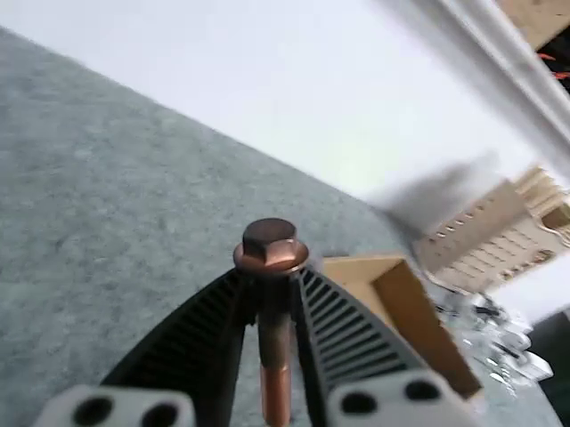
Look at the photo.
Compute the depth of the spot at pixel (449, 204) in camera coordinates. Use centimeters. 63.2 cm
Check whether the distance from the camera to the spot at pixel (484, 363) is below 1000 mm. yes
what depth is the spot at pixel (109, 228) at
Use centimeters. 28.1 cm
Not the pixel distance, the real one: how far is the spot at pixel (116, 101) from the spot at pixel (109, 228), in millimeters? 151 mm
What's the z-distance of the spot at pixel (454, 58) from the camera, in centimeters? 43.6 cm
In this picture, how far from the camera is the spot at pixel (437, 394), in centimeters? 7.3 cm
